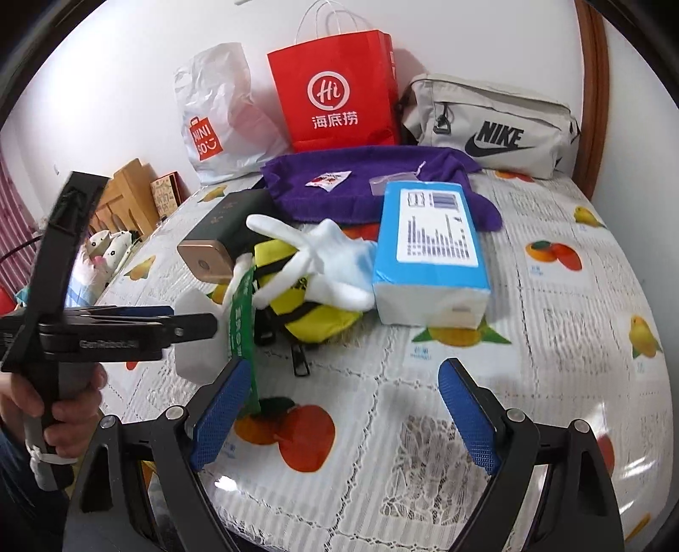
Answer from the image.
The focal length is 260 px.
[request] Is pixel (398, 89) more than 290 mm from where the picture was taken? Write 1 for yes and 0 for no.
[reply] 1
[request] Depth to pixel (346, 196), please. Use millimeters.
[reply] 314
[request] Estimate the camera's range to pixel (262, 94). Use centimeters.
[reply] 51.1
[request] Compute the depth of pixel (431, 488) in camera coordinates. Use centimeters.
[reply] 13.0
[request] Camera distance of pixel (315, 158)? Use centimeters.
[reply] 47.3
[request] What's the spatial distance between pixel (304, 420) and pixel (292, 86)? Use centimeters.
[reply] 56.1
